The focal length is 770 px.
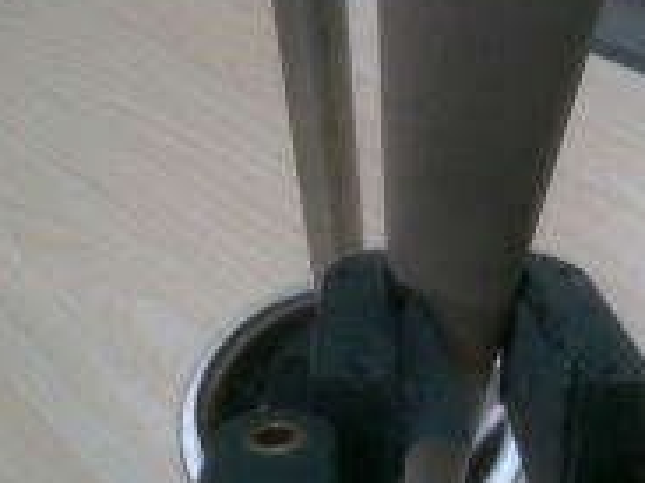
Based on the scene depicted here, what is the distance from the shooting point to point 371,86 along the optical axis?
50.2cm

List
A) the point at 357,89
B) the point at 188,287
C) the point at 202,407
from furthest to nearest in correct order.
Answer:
the point at 357,89 > the point at 188,287 > the point at 202,407

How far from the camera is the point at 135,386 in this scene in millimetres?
346

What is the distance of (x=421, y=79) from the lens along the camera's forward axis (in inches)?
2.86

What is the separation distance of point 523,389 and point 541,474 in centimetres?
1.1

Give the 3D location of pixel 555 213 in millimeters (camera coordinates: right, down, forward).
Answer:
(127, -15, 408)

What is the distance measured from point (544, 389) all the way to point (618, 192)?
1.201 feet

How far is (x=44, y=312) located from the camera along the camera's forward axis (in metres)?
0.38

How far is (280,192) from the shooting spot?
1.425ft

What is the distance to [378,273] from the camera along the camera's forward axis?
3.86 inches

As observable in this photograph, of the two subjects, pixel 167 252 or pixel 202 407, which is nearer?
pixel 202 407

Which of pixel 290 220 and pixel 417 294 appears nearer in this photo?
pixel 417 294

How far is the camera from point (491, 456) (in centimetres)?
30.3

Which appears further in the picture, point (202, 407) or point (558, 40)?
point (202, 407)

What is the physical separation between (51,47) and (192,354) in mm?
309

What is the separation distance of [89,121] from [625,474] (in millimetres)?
466

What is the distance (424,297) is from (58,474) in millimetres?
270

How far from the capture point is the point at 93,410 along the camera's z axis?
33.9cm

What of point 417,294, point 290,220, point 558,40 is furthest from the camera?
point 290,220

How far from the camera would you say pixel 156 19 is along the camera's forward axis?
58.0 cm

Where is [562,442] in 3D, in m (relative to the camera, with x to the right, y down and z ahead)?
(0.024, 0.020, 0.075)

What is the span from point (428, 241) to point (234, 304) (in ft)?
0.97

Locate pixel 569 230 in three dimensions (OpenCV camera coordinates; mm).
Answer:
(131, -5, 397)
